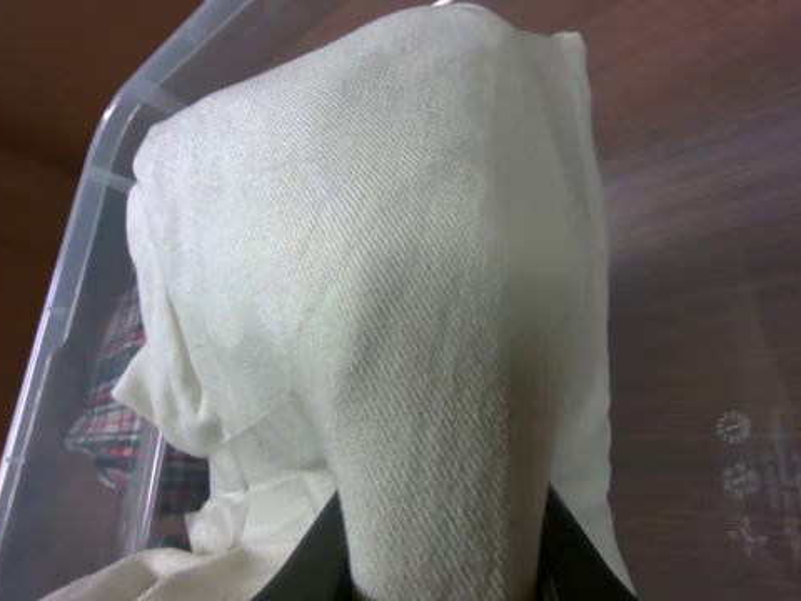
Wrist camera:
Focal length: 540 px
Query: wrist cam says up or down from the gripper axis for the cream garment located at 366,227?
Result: Up.
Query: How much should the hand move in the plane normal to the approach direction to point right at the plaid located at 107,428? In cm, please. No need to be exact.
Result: Left: 12 cm and down: 5 cm.
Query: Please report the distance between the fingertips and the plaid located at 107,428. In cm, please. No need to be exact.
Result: Approximately 16 cm.
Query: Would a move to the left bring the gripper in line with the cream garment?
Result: Yes.
